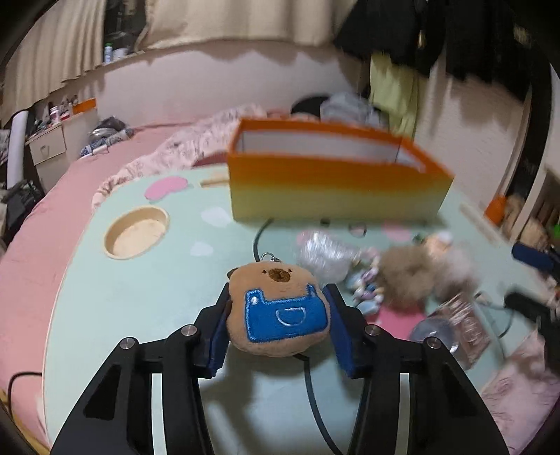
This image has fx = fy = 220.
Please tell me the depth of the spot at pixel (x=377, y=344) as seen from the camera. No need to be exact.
roughly 3 in
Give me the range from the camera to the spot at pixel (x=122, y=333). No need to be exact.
roughly 5 in
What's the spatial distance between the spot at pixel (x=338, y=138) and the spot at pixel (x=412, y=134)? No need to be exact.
roughly 35 in
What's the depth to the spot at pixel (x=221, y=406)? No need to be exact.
roughly 4 in
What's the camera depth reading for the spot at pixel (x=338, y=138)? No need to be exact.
roughly 11 in
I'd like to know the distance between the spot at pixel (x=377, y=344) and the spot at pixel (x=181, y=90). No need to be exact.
roughly 60 in
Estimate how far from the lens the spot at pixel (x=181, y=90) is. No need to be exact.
roughly 42 in
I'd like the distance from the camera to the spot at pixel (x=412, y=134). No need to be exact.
roughly 33 in
